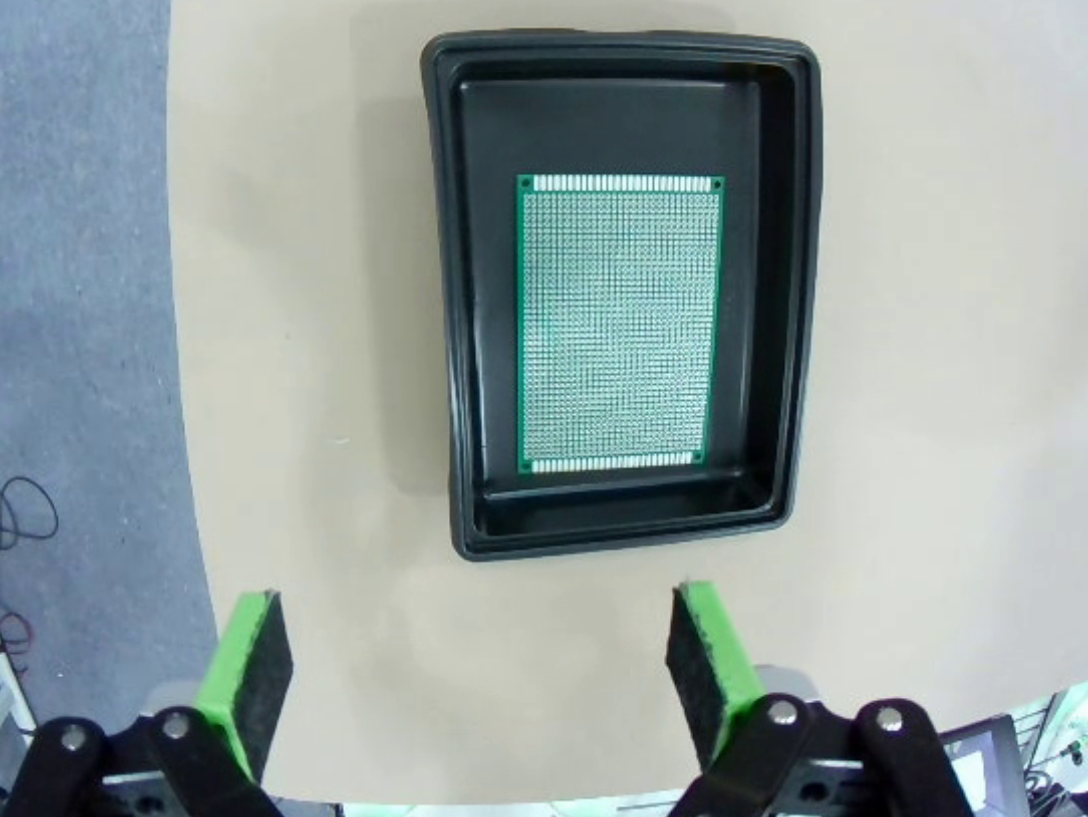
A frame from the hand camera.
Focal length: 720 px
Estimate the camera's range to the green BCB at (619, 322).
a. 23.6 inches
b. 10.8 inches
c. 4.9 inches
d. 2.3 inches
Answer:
b
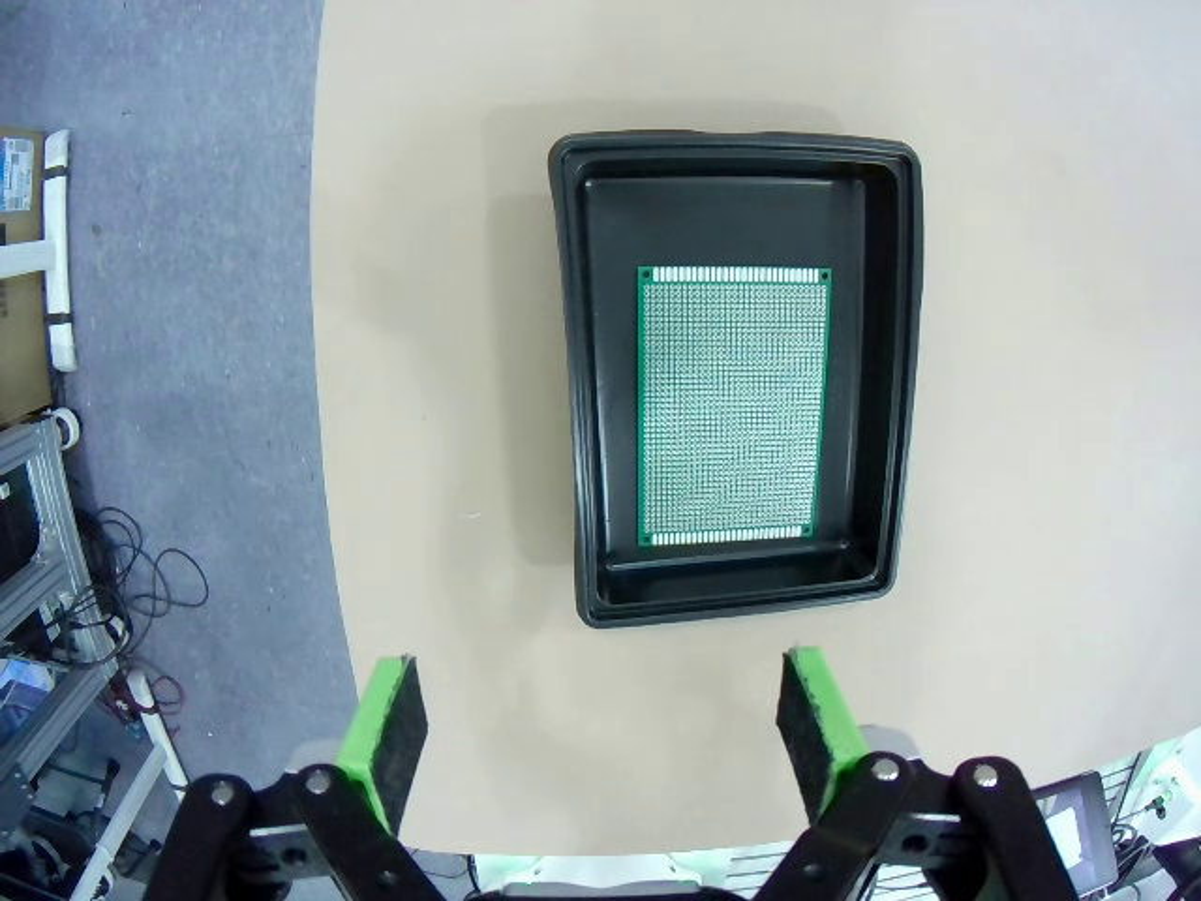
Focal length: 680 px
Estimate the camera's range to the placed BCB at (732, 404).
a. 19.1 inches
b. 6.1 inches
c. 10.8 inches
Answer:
c
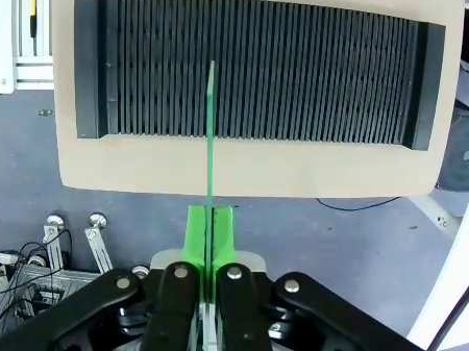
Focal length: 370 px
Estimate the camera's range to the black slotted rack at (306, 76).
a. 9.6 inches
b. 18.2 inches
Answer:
b
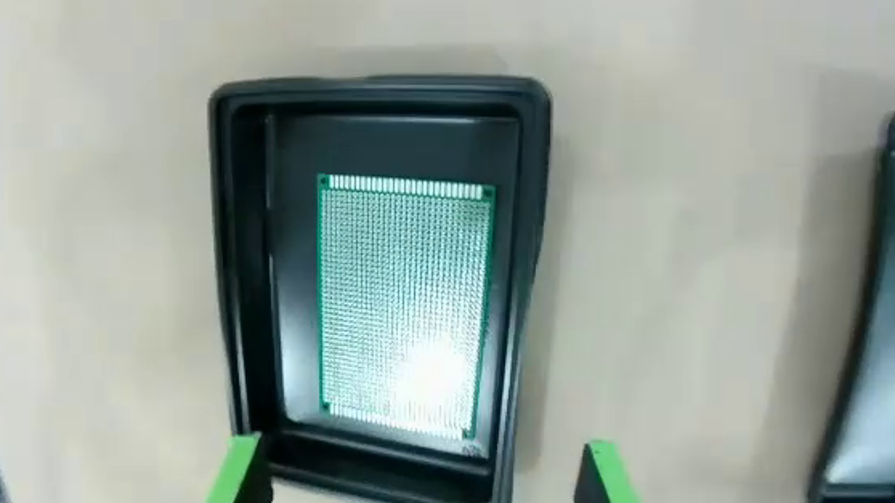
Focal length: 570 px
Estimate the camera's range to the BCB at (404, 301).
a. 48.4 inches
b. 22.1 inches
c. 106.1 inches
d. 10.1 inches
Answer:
d
